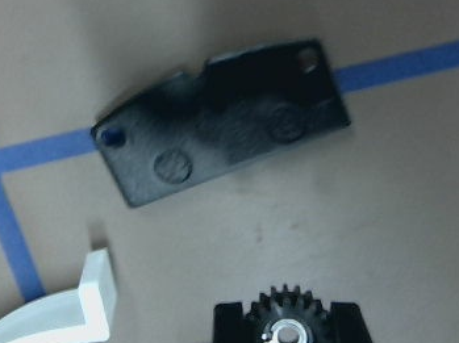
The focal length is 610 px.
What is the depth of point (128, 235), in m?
0.238
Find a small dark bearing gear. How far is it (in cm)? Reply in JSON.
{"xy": [289, 322], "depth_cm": 14.6}
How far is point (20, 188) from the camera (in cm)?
23.1
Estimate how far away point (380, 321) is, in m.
0.250
